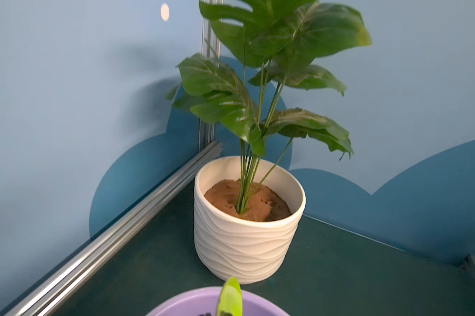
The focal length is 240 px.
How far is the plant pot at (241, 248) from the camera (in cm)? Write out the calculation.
True span: about 17.3 cm
Edge pixels: (194, 208), (294, 233)
Apparent span = sqrt((294 - 194)^2 + (233 - 208)^2) = 103 px
Distance from the camera = focal length * true span / apparent span = 240 * 17.3 / 103 = 40.3 cm
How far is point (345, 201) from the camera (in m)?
0.612
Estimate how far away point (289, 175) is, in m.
0.477
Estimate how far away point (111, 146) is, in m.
0.425
